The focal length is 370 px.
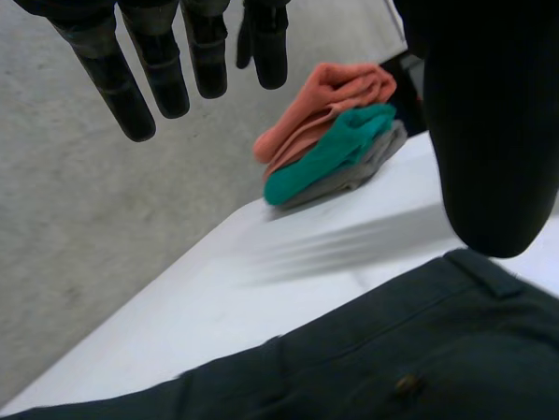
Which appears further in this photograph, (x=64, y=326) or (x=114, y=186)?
(x=114, y=186)

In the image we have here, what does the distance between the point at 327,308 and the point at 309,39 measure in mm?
1384

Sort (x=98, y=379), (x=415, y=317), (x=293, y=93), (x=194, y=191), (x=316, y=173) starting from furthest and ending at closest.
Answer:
(x=293, y=93)
(x=194, y=191)
(x=316, y=173)
(x=98, y=379)
(x=415, y=317)

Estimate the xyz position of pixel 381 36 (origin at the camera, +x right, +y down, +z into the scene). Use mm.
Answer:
(598, -1013, 2135)

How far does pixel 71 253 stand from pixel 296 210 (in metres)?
0.392

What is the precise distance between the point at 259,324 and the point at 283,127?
1.066 ft

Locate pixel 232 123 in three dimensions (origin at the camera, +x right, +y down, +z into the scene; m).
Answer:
(-0.130, -0.239, 1.004)

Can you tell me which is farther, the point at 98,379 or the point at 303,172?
the point at 303,172

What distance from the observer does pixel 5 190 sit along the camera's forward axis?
57.1 centimetres

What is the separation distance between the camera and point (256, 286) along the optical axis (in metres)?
0.415

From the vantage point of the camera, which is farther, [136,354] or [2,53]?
[2,53]

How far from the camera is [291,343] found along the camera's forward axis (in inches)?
10.41

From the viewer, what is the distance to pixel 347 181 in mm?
544

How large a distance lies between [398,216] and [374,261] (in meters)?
0.083

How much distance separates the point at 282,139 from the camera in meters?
0.576

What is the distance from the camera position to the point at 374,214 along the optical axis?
0.427 m

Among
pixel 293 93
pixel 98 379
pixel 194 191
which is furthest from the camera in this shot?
pixel 293 93

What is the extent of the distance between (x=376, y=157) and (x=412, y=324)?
14.59 inches

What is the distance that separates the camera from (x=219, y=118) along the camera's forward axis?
0.971 m

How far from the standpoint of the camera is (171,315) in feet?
1.560

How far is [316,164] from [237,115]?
56.5cm

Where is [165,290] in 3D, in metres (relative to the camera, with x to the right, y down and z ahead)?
(-0.186, 0.132, 0.600)

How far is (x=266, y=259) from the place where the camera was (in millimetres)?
478
